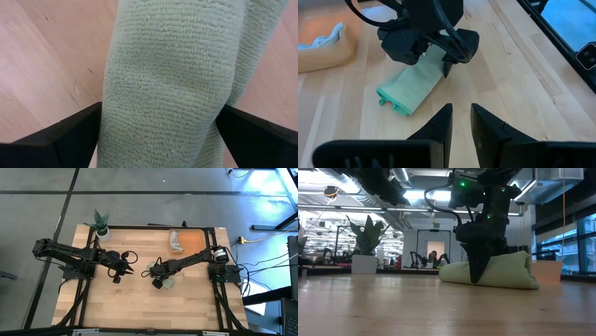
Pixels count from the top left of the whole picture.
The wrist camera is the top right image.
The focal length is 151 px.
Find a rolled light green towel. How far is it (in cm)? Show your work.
Position in the image: (412, 84)
Edge pixels: (405, 68), (426, 96)
Apparent span = √((426 - 405)² + (96 - 68)²) = 35 px
Real span ≈ 6.7 cm
Depth = focal length × real span / apparent span = 151 × 6.7 / 35 = 28.9 cm
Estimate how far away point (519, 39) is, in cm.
40.1
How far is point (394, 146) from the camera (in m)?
0.035
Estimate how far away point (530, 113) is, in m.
0.290
